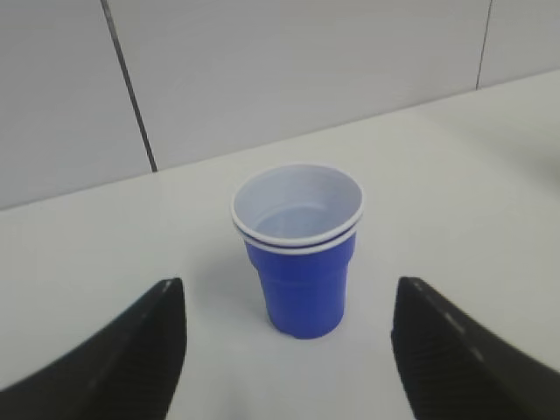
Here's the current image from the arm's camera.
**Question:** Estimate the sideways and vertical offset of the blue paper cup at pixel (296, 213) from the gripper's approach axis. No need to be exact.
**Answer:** It's 1 cm to the right and 4 cm down in the gripper's frame.

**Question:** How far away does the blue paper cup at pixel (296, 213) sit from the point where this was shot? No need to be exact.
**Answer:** Somewhere near 27 cm.

